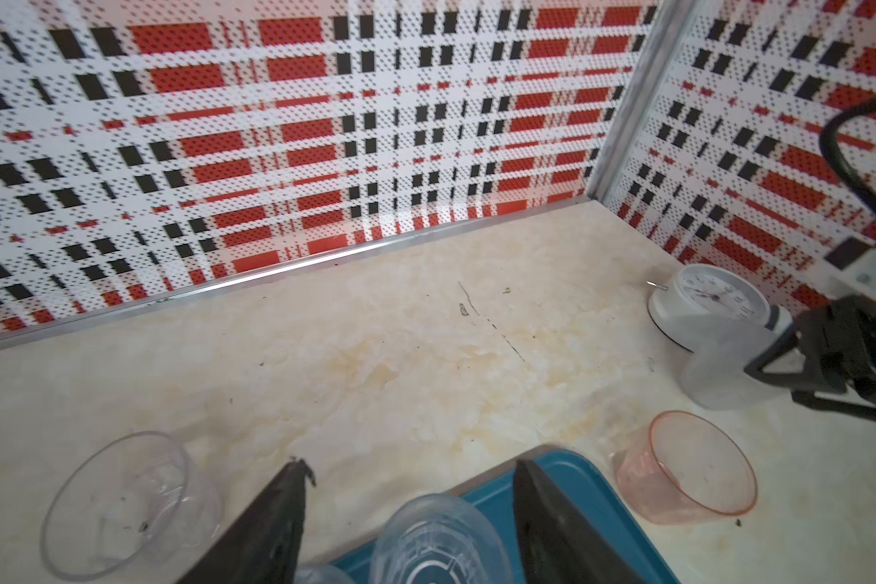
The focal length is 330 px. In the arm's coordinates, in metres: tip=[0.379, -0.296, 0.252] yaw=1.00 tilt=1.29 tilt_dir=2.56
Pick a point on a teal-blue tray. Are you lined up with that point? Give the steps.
Teal-blue tray: at (571, 471)
Spot straight below the gripper: below the image
Offset right in the image ≈ 0.165 m
Offset up in the image ≈ 0.087 m
Image right, in the arm's axes = (cos(yaw), sin(yaw)) = (cos(1.00), sin(1.00)) = (0.540, 0.841)
Image up, in the arm's axes = (-sin(yaw), cos(yaw)) = (-0.841, 0.540)
Move = offset right × image right + offset up × image up = 0.165 × (0.540, 0.841) + 0.087 × (-0.841, 0.540) = (0.016, 0.186) m
New position = tip + move = (0.379, -0.296) + (0.016, 0.186) = (0.395, -0.110) m
Length of the move = √(0.016² + 0.186²) = 0.187 m
Lined up (within 0.02 m)? 0.187 ≥ 0.02, so no
